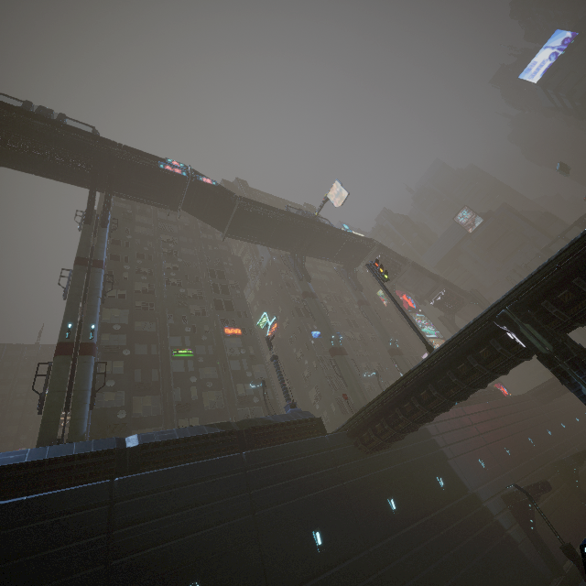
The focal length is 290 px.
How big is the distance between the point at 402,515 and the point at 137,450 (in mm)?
16016

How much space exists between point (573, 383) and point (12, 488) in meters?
22.4

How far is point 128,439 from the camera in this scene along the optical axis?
14.9 m

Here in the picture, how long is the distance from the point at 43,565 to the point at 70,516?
4.51 feet

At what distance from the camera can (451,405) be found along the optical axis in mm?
16781

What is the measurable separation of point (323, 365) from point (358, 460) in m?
19.6

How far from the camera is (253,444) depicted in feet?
55.7

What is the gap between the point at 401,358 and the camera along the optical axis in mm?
39219

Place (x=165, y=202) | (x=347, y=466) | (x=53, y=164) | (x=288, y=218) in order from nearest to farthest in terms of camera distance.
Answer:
(x=347, y=466) < (x=53, y=164) < (x=165, y=202) < (x=288, y=218)

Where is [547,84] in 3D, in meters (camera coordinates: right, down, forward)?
(56.42, -46.26, 65.06)

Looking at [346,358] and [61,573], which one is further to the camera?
[346,358]

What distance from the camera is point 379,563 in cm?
1529

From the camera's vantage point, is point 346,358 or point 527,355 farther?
point 346,358

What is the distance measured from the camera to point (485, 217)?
7294cm

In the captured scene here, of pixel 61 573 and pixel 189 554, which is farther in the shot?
pixel 189 554

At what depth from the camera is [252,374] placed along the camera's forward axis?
1271 inches

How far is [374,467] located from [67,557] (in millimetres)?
16219

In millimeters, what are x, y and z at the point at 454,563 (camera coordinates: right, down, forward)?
(9540, 15973, 17297)

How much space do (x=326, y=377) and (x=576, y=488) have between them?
2612 centimetres

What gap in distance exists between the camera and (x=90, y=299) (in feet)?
75.4

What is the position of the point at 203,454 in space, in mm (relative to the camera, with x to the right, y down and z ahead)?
(-4687, 8485, 15383)

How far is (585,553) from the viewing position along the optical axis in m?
5.05

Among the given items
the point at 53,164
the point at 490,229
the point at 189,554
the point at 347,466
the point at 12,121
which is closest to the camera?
the point at 189,554
